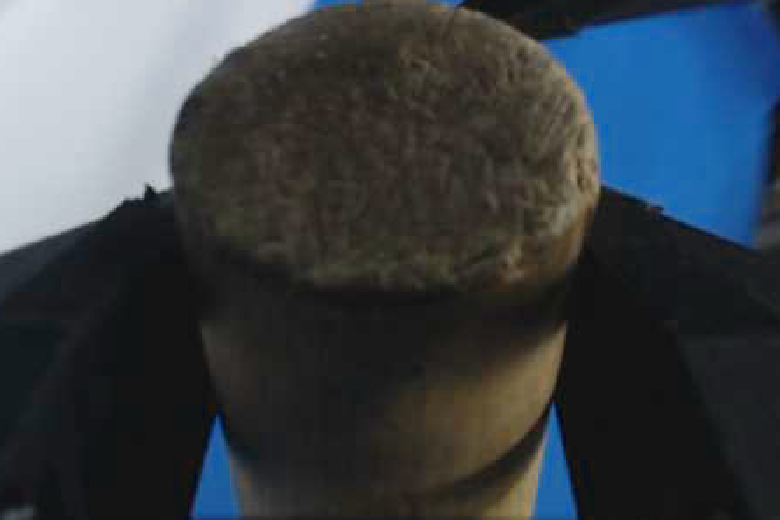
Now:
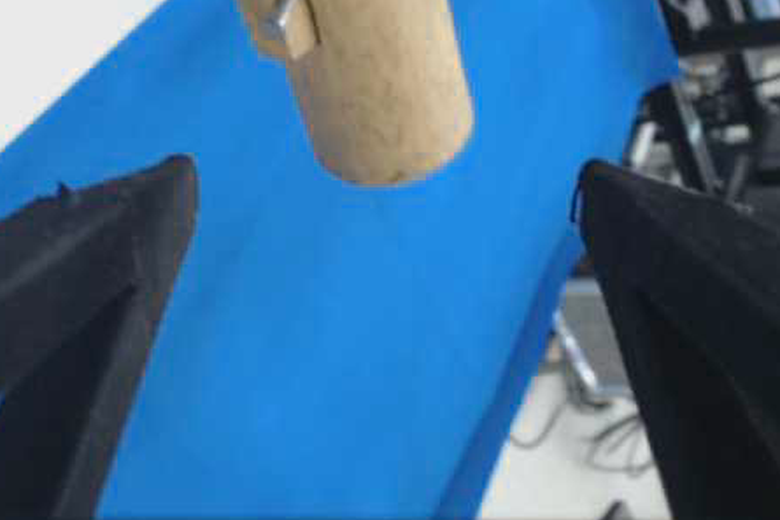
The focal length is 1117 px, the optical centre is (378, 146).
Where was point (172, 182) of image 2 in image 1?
on the gripper
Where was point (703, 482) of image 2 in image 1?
on the gripper
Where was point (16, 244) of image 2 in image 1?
on the gripper
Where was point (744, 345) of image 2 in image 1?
on the gripper
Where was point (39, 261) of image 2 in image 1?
on the gripper
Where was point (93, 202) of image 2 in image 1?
on the gripper
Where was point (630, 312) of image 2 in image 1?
on the gripper
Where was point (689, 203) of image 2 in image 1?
on the gripper
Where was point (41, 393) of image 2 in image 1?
on the gripper
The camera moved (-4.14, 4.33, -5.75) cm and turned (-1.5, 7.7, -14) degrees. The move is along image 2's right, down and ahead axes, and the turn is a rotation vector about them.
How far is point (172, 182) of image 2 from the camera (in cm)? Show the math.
Match in image 1: it moves with the camera, so can't triangulate
Depth by eye ≈ 15.3 cm
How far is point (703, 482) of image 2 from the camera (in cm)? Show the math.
Match in image 1: it moves with the camera, so can't triangulate
Depth by eye ≈ 12.4 cm
